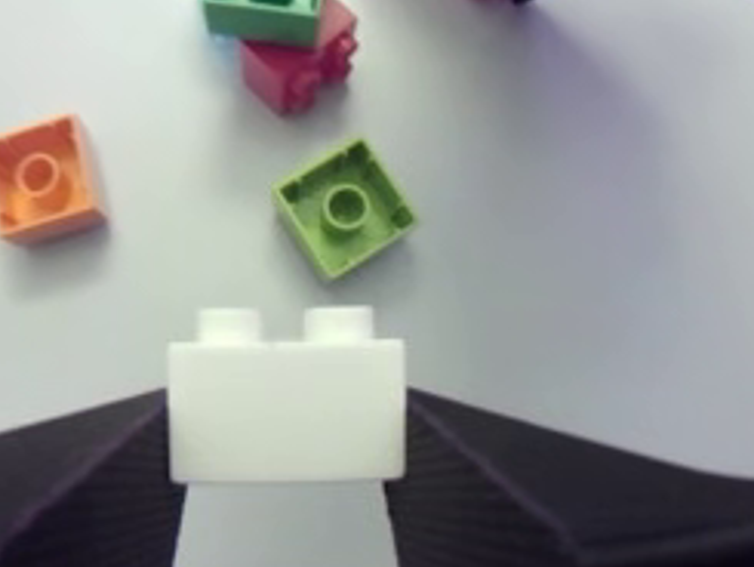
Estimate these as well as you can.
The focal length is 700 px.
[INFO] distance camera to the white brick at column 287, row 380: 9.5 cm
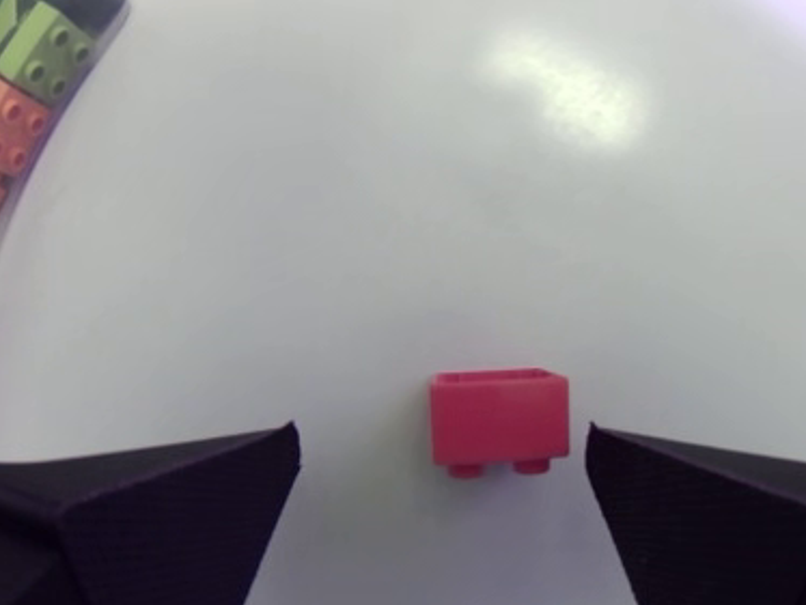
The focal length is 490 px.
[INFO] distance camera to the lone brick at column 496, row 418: 10.8 cm
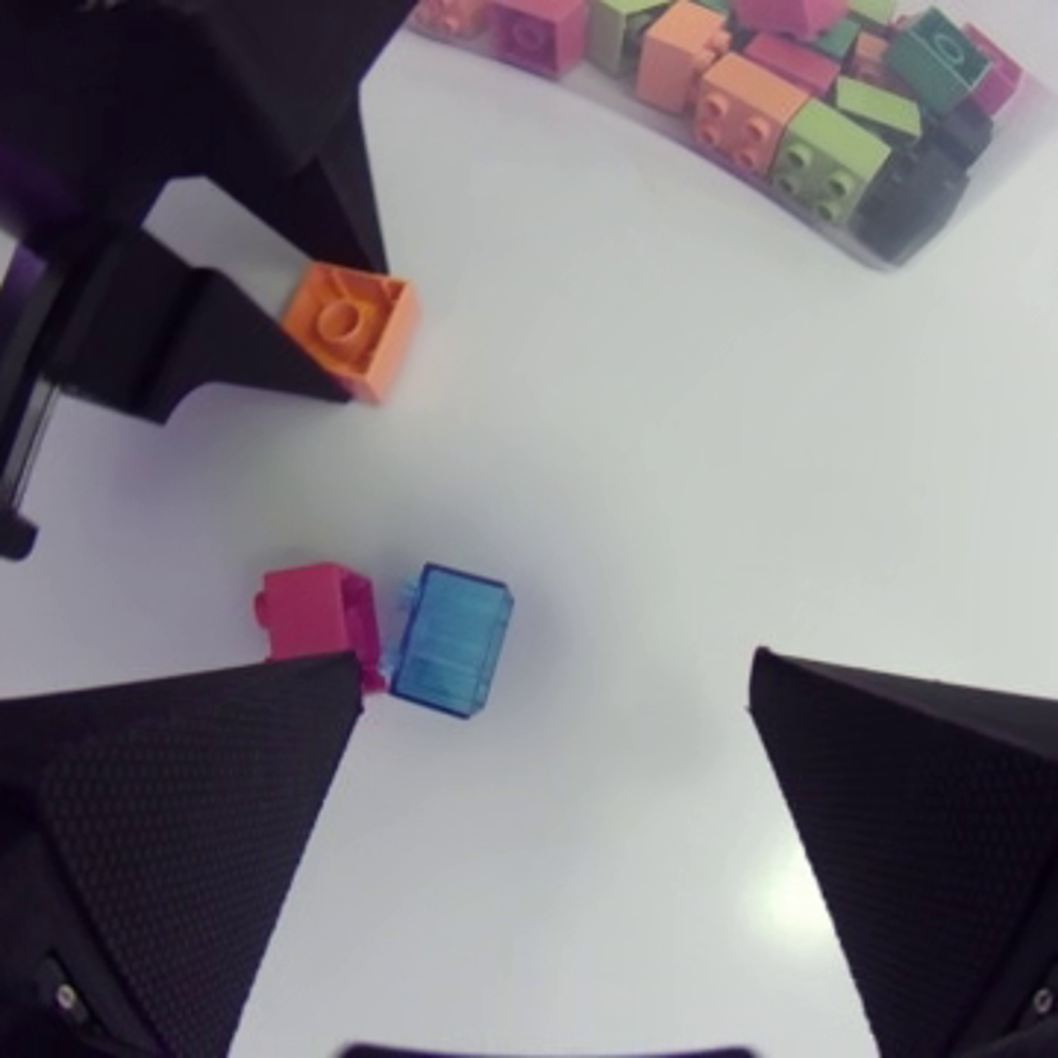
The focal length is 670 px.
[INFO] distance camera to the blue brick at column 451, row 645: 14.3 cm
